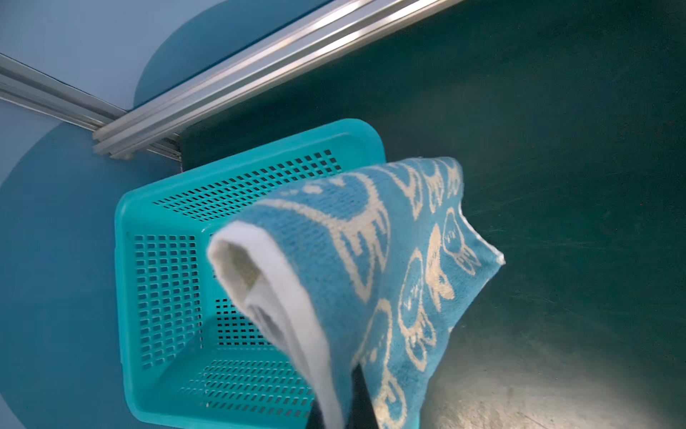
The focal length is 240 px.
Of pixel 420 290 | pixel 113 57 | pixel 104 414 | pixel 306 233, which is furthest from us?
pixel 104 414

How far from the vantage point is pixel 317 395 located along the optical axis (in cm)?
6.4

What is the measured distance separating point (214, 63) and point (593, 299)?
0.50 m

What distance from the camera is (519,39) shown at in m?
0.25

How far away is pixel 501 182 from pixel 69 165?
1.792ft

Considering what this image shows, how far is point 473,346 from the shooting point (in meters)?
0.27

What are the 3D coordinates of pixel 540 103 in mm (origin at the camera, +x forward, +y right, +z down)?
(247, 207, -115)

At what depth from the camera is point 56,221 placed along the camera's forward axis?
307 millimetres

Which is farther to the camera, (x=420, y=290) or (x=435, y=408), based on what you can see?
(x=435, y=408)

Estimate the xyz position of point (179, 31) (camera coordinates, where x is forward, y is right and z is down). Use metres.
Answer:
(0.272, -0.183, -0.204)

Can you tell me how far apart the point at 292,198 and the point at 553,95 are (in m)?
0.31

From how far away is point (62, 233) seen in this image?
0.31m

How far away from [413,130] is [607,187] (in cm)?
19.1

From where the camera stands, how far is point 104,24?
0.25 m

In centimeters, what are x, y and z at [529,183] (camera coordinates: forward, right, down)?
(24.9, 19.7, -3.8)

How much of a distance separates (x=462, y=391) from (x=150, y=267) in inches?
16.85

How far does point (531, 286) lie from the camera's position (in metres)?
0.25

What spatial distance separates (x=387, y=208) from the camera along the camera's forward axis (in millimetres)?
93

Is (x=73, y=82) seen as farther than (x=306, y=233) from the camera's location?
Yes

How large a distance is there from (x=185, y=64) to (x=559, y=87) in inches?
17.18

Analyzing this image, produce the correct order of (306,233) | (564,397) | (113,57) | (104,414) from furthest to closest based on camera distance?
(104,414) → (113,57) → (564,397) → (306,233)

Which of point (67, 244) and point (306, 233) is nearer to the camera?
point (306, 233)

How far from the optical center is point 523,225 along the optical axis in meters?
0.25
